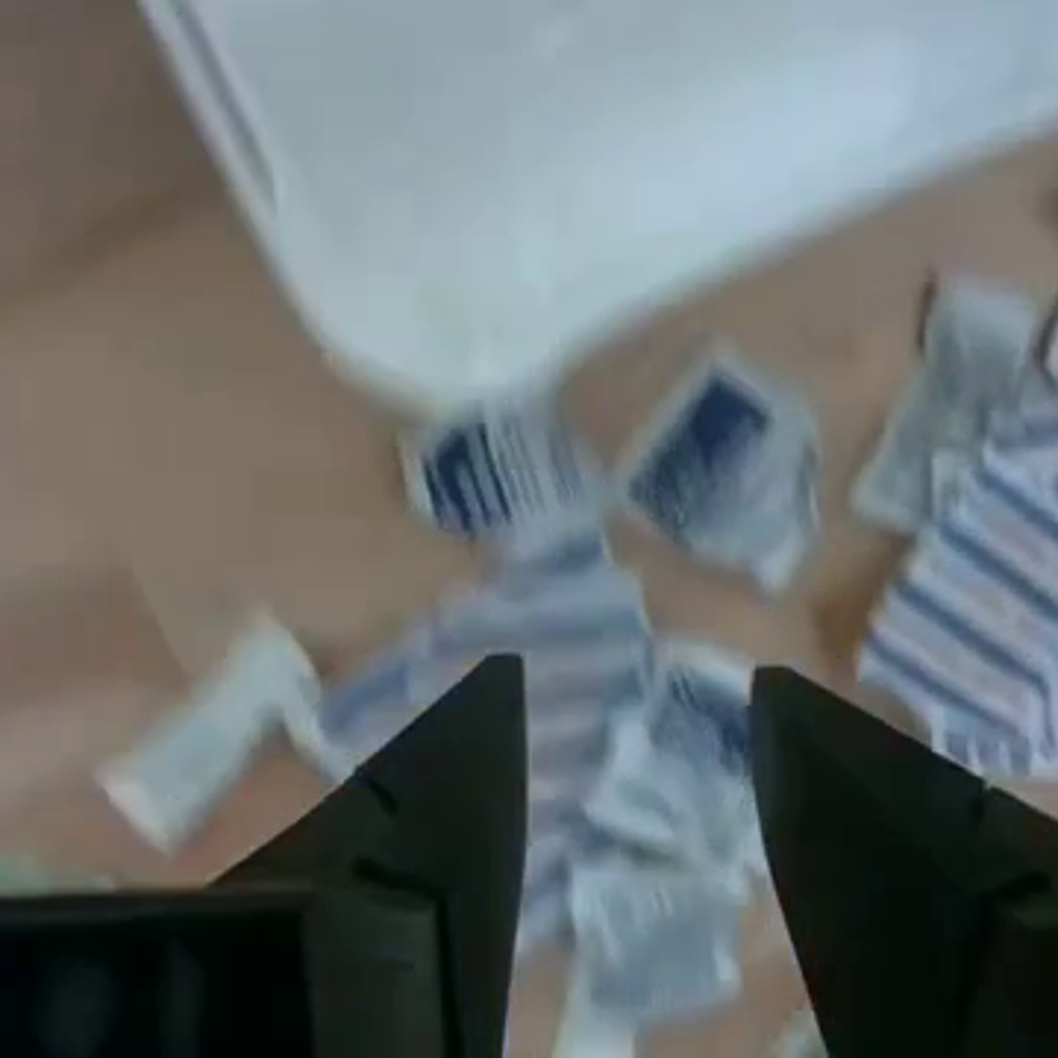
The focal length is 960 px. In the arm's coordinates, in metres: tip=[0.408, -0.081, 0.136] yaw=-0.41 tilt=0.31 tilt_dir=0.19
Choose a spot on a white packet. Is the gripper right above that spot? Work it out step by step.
White packet: pixel (166, 783)
Where the gripper would land: (478, 536)
Error right in the image ≈ -0.073 m
Error up in the image ≈ -0.056 m
Image right, in the arm's axes = (cos(yaw), sin(yaw)) = (cos(-0.41), sin(-0.41)) = (0.917, -0.399)
Image up, in the arm's axes = (-sin(yaw), cos(yaw)) = (0.399, 0.917)
Move = error right × image right + error up × image up = -0.073 × (0.917, -0.399) + (-0.056) × (0.399, 0.917) = (-0.089, -0.022) m
New position = tip + move = (0.408, -0.081) + (-0.089, -0.022) = (0.319, -0.103) m
Length of the move = √((-0.089)² + (-0.022)²) = 0.092 m
Lined up (within 0.02 m)? 0.092 ≥ 0.02, so no
